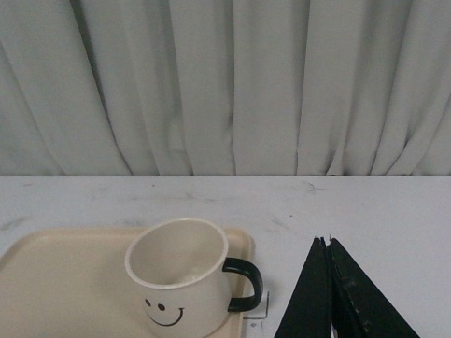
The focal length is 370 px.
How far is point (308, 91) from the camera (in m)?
0.518
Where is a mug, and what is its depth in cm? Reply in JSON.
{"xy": [177, 262], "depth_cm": 41.9}
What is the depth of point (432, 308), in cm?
39.8
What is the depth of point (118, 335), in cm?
37.1
